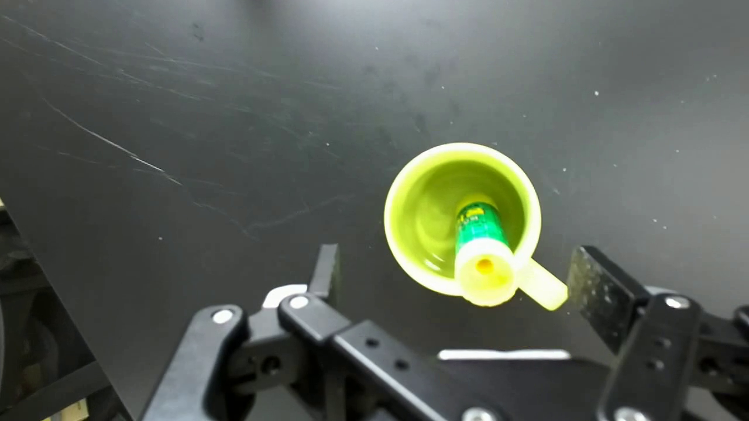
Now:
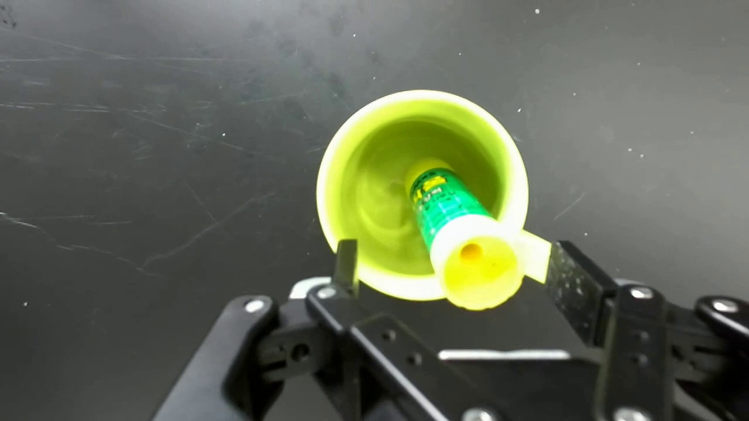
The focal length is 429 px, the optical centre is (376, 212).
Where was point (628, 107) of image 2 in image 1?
[660, 186]
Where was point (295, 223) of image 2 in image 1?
[366, 222]
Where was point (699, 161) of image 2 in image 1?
[717, 244]
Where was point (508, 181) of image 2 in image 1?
[528, 223]
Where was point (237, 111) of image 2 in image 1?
[341, 128]
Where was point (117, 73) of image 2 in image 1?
[262, 85]
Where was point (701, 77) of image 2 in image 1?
[732, 173]
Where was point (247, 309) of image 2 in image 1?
on the gripper
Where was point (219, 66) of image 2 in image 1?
[336, 93]
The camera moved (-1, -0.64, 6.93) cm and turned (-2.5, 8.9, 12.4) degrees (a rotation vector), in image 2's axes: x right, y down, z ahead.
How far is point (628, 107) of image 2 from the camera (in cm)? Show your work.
In image 1: (660, 186)
Lens distortion: small
Corrected for the turn = (660, 186) rotated by (2.5, -8.9, -12.4) degrees = (561, 121)
Shift in x = 561 − 628 = -67 px
Pixels from centre = 561 − 376 = 185 px
Depth = (focal length × move right − pixels from centre × move ahead) / shift = (429 × (-1) − 185 × 6.93) / (-67) = (-429 − 1282.05) / (-67) = -1711.05 / (-67) = 25.5 cm
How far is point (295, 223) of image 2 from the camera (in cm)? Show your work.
In image 1: (366, 222)
Lens distortion: small
Corrected for the turn = (366, 222) rotated by (2.5, -8.9, -12.4) degrees = (299, 213)
Shift in y = 213 − 223 = -10 px
Pixels from centre = 213 − 212 = 1 px
Depth = (focal length × move down − pixels from centre × move ahead) / shift = (429 × (-0.64) − 1 × 6.93) / (-10) = (-274.56 − 6.93) / (-10) = -281.49 / (-10) = 28.1 cm
